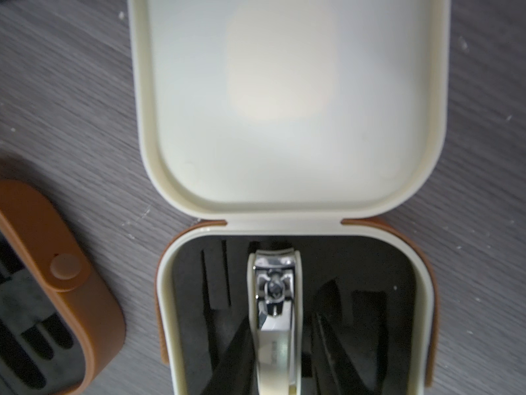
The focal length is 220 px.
the stowed clipper located at (275, 294) lateral offset from jaws (m) = left by 0.007
